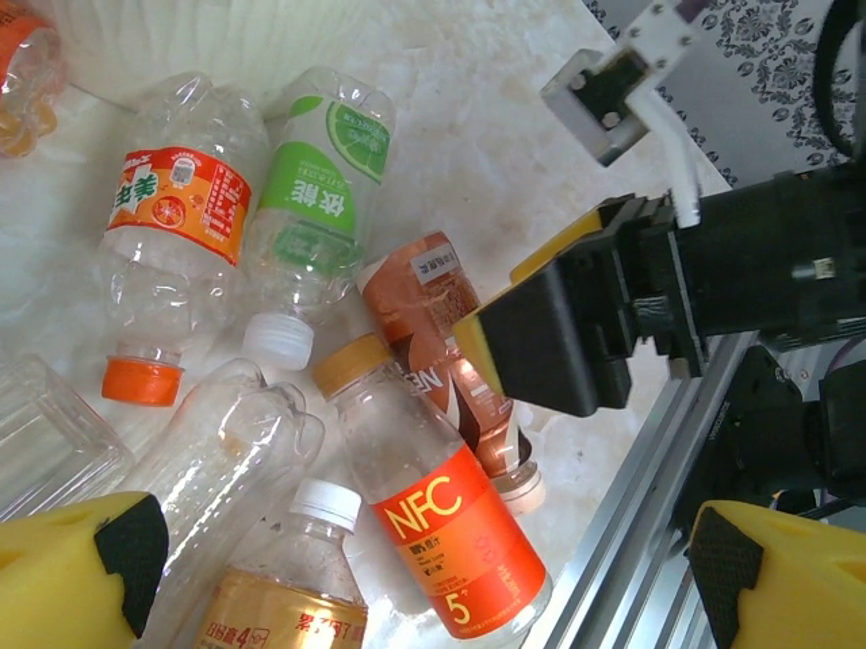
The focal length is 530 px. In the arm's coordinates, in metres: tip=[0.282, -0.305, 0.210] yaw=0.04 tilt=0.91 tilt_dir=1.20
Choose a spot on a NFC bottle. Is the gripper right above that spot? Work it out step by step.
NFC bottle: at (433, 500)
Going straight down, the gripper lands at: (255, 524)
Offset right in the picture ≈ 0.074 m
Offset up in the picture ≈ 0.011 m
Picture right, in the arm's axes = (cos(yaw), sin(yaw)) = (cos(0.04), sin(0.04)) = (0.999, 0.040)
Picture up, in the arm's axes = (-sin(yaw), cos(yaw)) = (-0.040, 0.999)
Move = offset right × picture right + offset up × picture up = 0.074 × (0.999, 0.040) + 0.011 × (-0.040, 0.999) = (0.073, 0.014) m
Goal = tip + move = (0.282, -0.305) + (0.073, 0.014) = (0.355, -0.291) m
Length of the move = √(0.073² + 0.014²) = 0.074 m
Lined up (within 0.02 m)? 0.074 ≥ 0.02, so no
